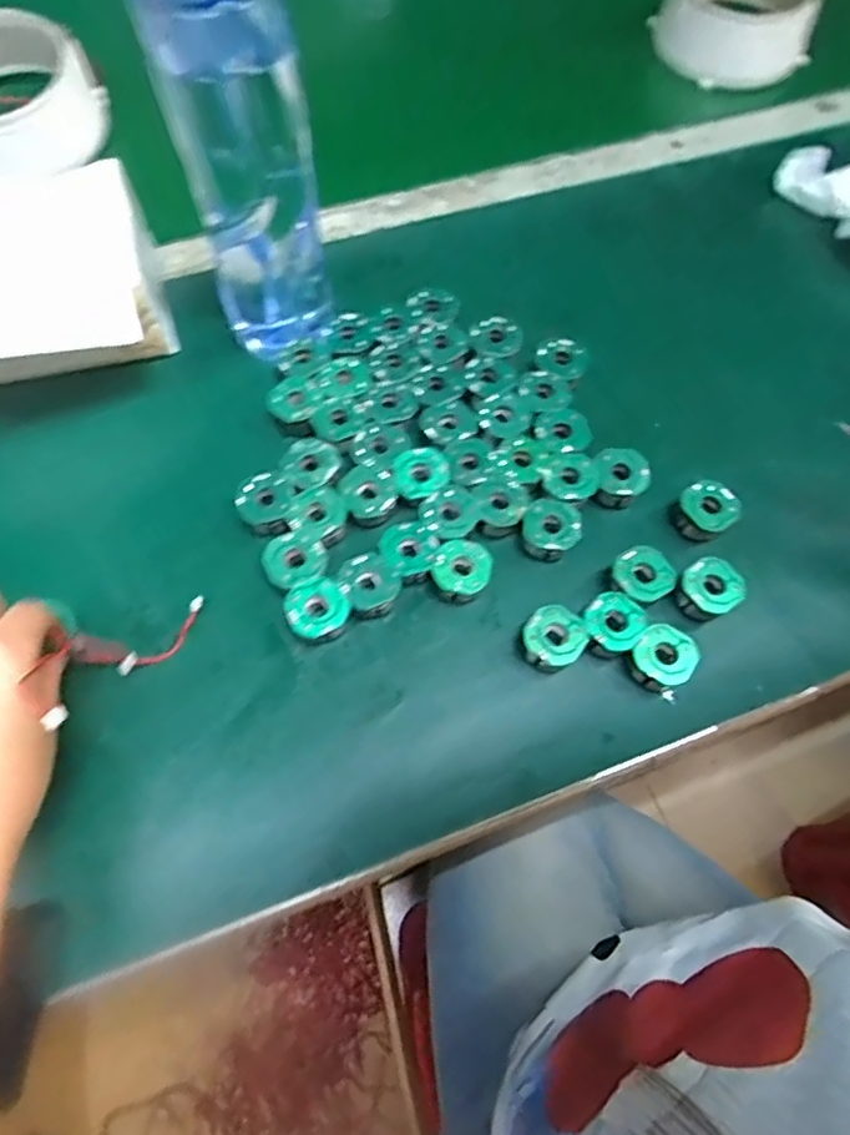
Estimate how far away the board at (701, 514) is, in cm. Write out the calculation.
Edge pixels: (677, 532), (731, 490)
Physical size: about 4.0 cm
Apparent size = sqrt((731 - 677)^2 + (532 - 490)^2) = 68 px
Focal length: about 690 px
Depth = focal length * physical size / apparent size = 690 * 4.0 / 68 = 40.6 cm
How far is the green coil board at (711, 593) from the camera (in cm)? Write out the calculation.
Edge pixels: (676, 590), (747, 590)
Physical size: about 3.9 cm
Apparent size = 747 - 676 = 71 px
Depth = focal length * physical size / apparent size = 690 * 3.9 / 71 = 37.9 cm
